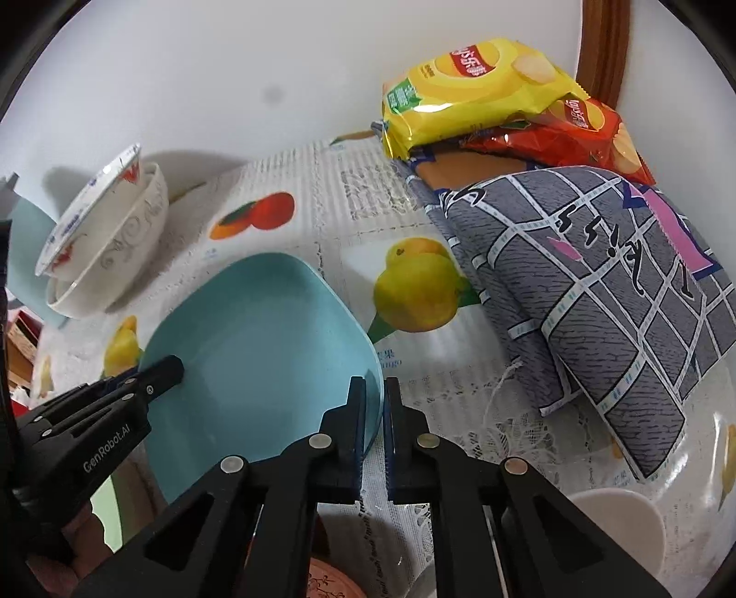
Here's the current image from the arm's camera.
Query: Relative to pixel <519, 434>, how far back does pixel <474, 352> sit?
Result: 2.7 cm
Query: Could you estimate how far pixel <330, 221> is from the camera?
Result: 21.0 cm
Query: Estimate the camera's range to pixel <183, 225>.
Result: 24.2 cm
Query: Depth to pixel <591, 216>, please.
Result: 13.4 cm
Query: the depth at pixel <429, 421>?
Result: 13.4 cm
